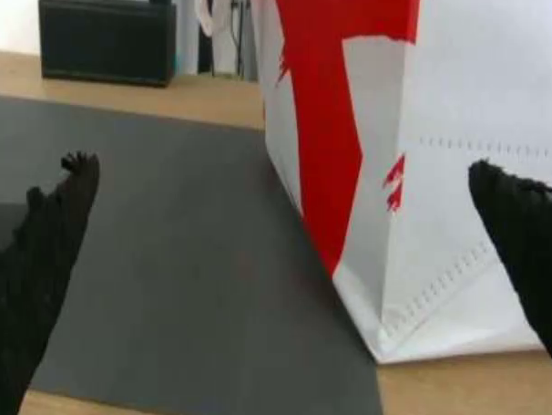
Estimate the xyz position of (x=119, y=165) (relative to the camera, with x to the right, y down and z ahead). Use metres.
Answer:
(-0.166, -0.033, 0.459)

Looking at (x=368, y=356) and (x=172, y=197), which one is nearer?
(x=368, y=356)

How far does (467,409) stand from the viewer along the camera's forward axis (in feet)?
0.823

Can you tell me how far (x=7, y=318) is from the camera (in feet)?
0.269

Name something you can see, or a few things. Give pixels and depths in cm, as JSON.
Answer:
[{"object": "bag", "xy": [445, 69], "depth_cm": 22.0}]

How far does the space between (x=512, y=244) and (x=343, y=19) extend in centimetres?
14.5

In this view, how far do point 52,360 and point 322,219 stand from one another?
17.0cm

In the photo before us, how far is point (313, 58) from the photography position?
0.256 meters

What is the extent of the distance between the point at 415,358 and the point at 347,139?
0.101 m

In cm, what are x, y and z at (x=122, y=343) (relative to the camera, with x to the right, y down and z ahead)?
(-9.5, 6.3, 27.3)

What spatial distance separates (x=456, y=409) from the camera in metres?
0.249

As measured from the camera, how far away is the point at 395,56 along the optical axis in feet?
0.712

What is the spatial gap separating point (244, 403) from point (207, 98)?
0.508 metres

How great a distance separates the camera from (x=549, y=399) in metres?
0.266

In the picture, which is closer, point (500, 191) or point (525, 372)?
point (500, 191)

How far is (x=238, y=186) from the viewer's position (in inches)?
18.23

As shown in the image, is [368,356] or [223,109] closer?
[368,356]

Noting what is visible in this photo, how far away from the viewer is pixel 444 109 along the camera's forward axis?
0.225m
